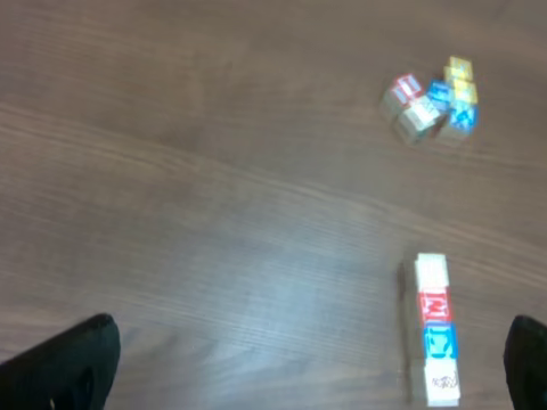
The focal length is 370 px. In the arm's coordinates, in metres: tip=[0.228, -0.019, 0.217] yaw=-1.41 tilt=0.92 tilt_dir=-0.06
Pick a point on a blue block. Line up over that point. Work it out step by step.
Blue block: pixel (440, 334)
Spot straight below the gripper: (225, 363)
Error right in the image ≈ 0.180 m
Error up in the image ≈ 0.025 m
Image right, in the arm's axes = (cos(yaw), sin(yaw)) = (cos(-1.41), sin(-1.41)) = (0.160, -0.987)
Image up, in the arm's axes = (-sin(yaw), cos(yaw)) = (0.987, 0.160)
Move = error right * image right + error up * image up = 0.180 * (0.160, -0.987) + 0.025 * (0.987, 0.160) = (0.053, -0.174) m
New position = tip + move = (0.228, -0.019) + (0.053, -0.174) = (0.281, -0.193) m
Distance to move = sqrt(0.053^2 + (-0.174)^2) = 0.182 m
Lined up before the move (within 0.02 m)? 0.182 >= 0.02, so no
